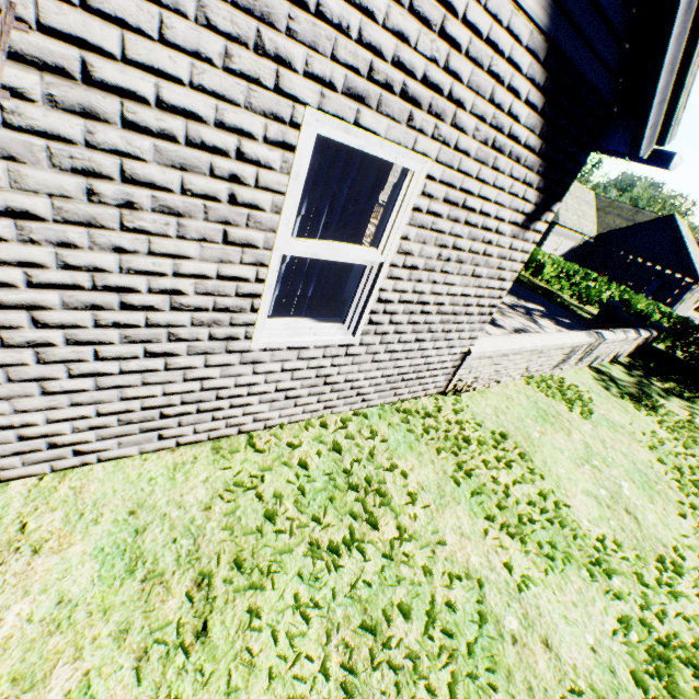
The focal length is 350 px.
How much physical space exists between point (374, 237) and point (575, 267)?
14.6 metres

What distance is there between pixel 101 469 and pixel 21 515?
47 centimetres

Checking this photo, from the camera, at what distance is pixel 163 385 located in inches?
96.3

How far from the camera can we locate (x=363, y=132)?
6.96 ft

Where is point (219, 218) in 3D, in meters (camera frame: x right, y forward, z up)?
(-0.74, 1.99, 0.74)

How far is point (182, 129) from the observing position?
1.66 m

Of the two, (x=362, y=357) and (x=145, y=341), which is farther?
(x=362, y=357)

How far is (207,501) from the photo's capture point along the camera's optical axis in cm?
259

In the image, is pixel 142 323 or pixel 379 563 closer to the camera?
pixel 142 323

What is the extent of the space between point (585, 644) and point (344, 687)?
2050 mm

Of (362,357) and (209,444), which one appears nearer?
(209,444)

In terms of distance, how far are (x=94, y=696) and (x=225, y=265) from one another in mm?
2228

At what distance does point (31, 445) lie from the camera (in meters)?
2.19

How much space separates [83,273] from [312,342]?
160cm

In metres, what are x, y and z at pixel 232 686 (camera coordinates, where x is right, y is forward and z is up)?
(-0.59, 1.77, -1.70)

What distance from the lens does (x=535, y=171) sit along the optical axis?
3210 mm

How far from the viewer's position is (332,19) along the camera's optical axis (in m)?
1.72

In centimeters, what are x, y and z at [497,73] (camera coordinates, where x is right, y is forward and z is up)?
(101, 240, 188)

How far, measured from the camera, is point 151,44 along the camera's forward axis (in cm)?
144

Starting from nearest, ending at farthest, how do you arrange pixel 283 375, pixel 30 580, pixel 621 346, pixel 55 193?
1. pixel 55 193
2. pixel 30 580
3. pixel 283 375
4. pixel 621 346

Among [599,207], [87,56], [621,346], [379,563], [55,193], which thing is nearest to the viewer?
[87,56]

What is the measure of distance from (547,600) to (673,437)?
225 inches

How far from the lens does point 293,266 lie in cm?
287
